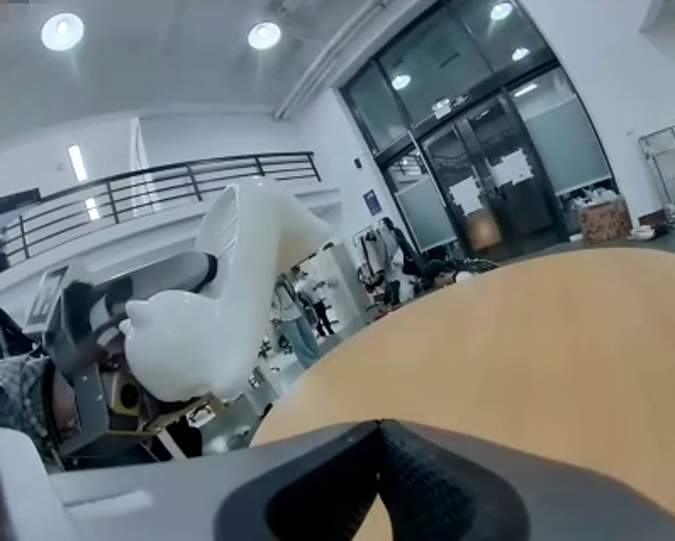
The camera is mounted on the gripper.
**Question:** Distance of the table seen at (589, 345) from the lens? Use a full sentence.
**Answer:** The z-distance from the camera to the table seen at (589, 345) is 21.7 cm.

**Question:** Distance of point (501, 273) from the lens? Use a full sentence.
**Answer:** The z-distance from the camera to point (501, 273) is 67.9 cm.

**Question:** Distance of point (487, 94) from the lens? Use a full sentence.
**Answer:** The z-distance from the camera to point (487, 94) is 264.1 cm.

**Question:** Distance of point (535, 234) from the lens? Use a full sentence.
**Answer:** The z-distance from the camera to point (535, 234) is 274.3 cm.

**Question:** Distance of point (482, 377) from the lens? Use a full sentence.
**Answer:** The z-distance from the camera to point (482, 377) is 30.1 cm.

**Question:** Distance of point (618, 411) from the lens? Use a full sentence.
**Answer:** The z-distance from the camera to point (618, 411) is 12.2 cm.

